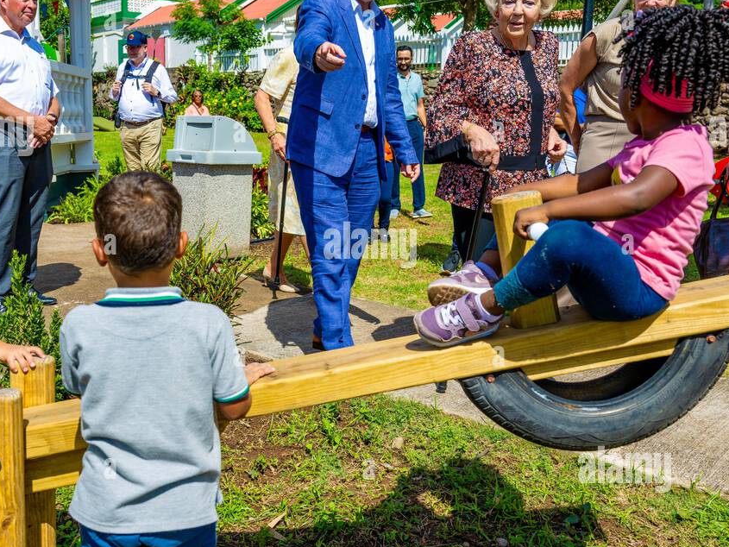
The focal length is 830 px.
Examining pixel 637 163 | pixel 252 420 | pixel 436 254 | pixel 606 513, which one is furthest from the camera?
pixel 436 254

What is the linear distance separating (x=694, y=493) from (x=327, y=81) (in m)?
2.62

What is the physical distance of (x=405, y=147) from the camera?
4881 mm

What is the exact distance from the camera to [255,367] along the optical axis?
223 cm

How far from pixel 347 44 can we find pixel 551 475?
7.73 ft

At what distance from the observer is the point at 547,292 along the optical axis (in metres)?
2.23

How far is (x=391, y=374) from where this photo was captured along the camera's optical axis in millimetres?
2293

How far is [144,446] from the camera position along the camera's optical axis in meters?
1.91

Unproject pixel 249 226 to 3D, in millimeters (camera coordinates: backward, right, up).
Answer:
(-7792, -1074, 440)

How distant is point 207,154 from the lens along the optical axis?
734cm

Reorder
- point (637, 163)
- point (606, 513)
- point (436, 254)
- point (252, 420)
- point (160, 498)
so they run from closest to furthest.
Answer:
point (160, 498) < point (637, 163) < point (606, 513) < point (252, 420) < point (436, 254)

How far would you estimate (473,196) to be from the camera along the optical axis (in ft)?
14.5

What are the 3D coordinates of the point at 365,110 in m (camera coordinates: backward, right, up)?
(-4.40, 0.01, 0.86)

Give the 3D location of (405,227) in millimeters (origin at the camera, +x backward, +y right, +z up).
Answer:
(-9381, 459, 521)

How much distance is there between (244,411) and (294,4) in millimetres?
33192

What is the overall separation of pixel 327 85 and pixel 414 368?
2394mm

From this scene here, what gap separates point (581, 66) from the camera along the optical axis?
13.7 feet

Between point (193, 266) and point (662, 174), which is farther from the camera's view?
point (193, 266)

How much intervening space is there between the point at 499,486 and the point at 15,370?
1990mm

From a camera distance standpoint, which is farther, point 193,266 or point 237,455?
point 193,266

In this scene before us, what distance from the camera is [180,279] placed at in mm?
4558

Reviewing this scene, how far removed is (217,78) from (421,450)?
2291 cm

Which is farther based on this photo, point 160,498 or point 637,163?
point 637,163
